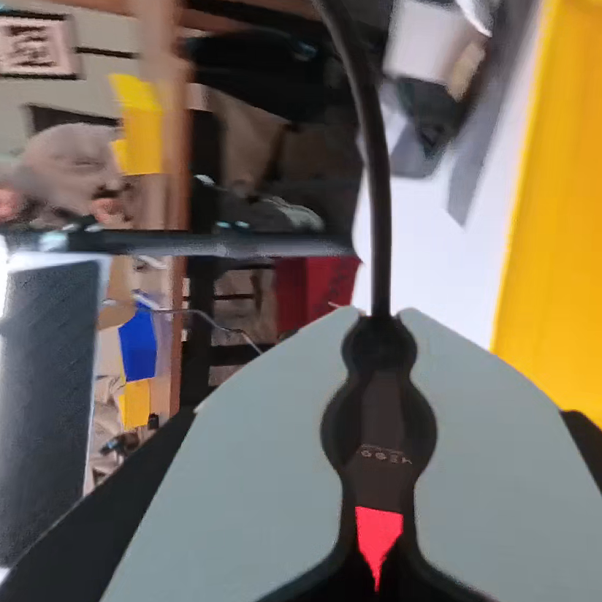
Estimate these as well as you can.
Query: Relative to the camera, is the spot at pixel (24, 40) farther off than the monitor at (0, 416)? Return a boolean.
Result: true
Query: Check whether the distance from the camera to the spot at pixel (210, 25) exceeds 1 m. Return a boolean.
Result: true
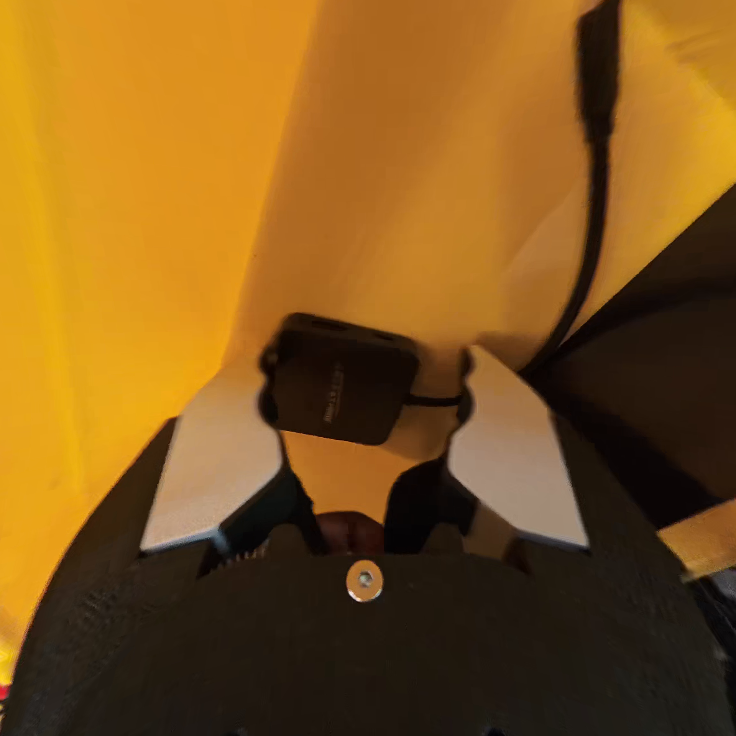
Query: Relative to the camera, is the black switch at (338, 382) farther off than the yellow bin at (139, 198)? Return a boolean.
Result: true
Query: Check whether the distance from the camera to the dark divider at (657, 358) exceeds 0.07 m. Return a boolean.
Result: true
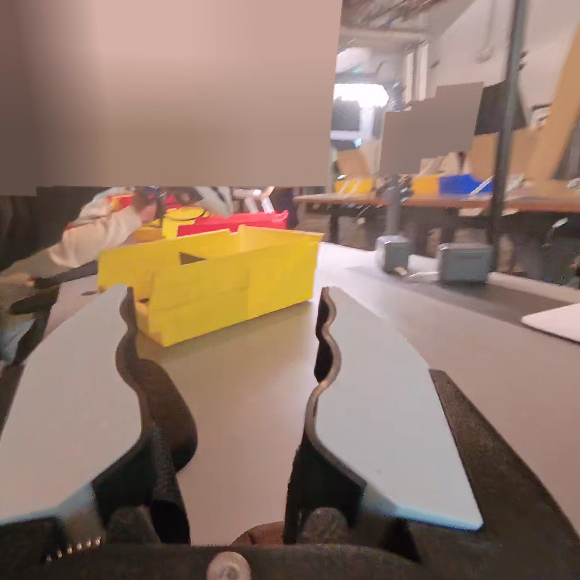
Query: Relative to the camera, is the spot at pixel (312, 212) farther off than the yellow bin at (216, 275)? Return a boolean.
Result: true
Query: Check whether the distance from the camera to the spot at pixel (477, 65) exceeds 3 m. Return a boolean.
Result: true
